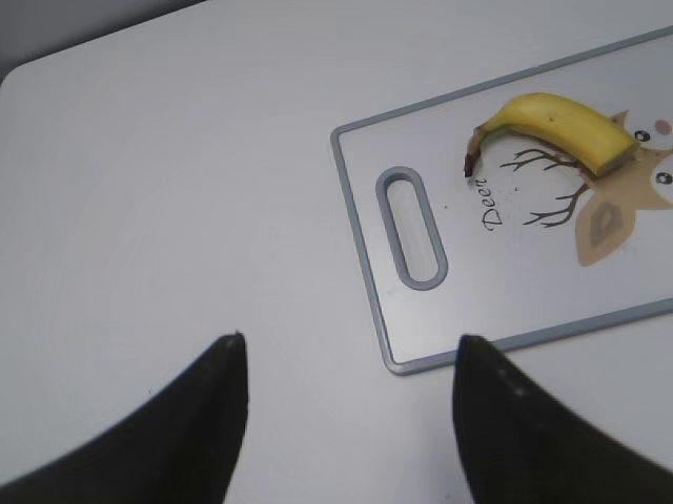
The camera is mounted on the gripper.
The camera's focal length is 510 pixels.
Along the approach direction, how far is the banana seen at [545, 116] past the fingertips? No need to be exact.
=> 31 cm
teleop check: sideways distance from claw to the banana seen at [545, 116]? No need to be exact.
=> right 16 cm
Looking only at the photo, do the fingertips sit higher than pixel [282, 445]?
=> yes
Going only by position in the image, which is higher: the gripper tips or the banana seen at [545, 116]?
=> the banana seen at [545, 116]
